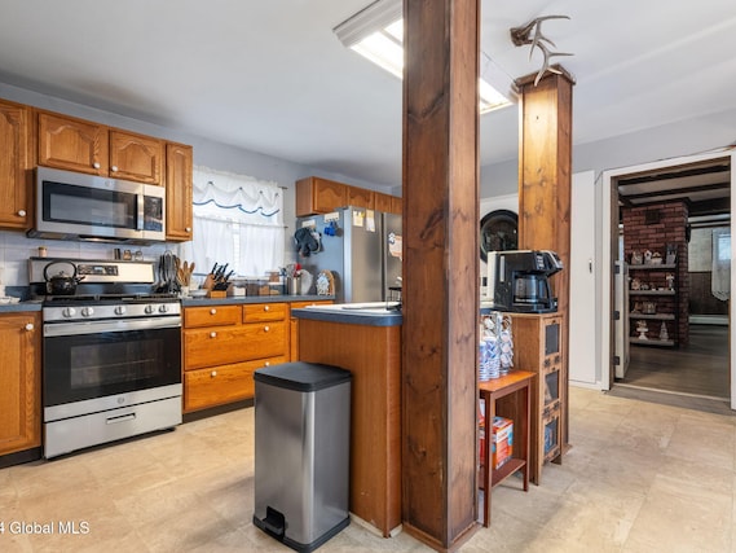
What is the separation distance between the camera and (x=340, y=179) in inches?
197

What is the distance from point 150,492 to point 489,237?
401cm

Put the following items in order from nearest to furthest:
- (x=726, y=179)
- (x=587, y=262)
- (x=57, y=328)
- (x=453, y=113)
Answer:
(x=453, y=113), (x=57, y=328), (x=587, y=262), (x=726, y=179)

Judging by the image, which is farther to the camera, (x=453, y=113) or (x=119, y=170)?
(x=119, y=170)

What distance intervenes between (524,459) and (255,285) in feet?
9.01

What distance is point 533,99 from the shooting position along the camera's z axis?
2483mm

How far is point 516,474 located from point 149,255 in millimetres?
3136

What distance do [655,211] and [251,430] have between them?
7010 mm

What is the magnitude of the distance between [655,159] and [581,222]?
30.3 inches

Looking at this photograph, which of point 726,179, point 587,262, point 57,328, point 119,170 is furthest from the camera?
point 726,179

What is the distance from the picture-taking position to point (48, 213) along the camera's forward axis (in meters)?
2.60

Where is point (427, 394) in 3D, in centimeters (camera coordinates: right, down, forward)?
(23, 45, 154)

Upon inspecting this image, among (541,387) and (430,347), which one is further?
(541,387)

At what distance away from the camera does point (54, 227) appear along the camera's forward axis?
103 inches

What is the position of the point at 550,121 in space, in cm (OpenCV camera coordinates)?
(109, -93, 238)

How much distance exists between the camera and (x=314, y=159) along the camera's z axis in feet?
14.4

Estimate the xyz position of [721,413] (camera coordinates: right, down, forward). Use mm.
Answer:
(2703, 1048, 3035)

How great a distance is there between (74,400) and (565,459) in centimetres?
293

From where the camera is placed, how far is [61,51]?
2.34 meters

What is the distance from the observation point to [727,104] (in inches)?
120

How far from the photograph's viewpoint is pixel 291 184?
14.5 feet

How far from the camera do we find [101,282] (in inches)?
118

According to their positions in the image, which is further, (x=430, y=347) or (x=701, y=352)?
(x=701, y=352)
